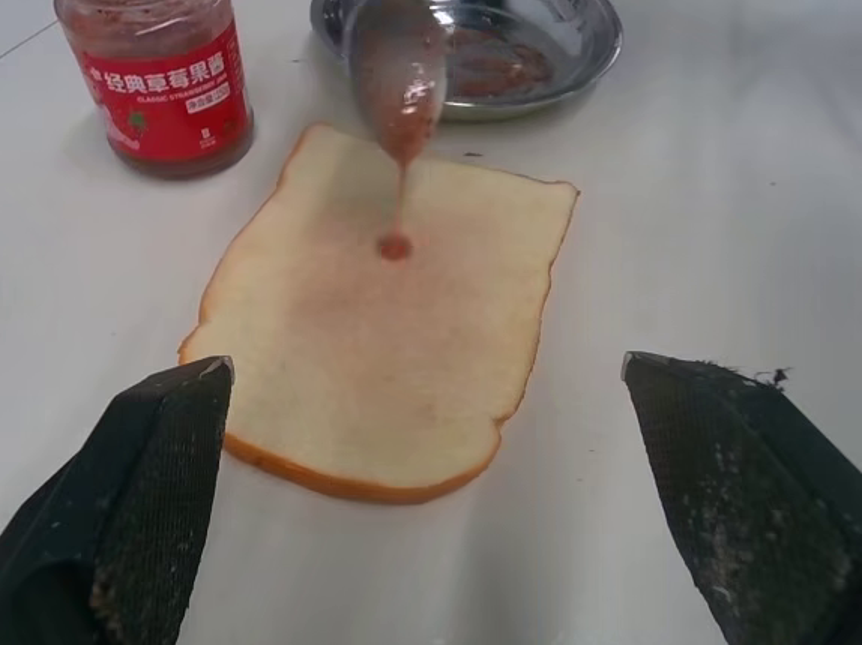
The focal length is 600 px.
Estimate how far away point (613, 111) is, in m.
0.266
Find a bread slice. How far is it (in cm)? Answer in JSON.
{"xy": [383, 369], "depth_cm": 17.3}
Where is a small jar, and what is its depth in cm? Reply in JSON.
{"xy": [149, 21], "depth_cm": 18.7}
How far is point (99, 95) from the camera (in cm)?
20.7
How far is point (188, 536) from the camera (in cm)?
7.9
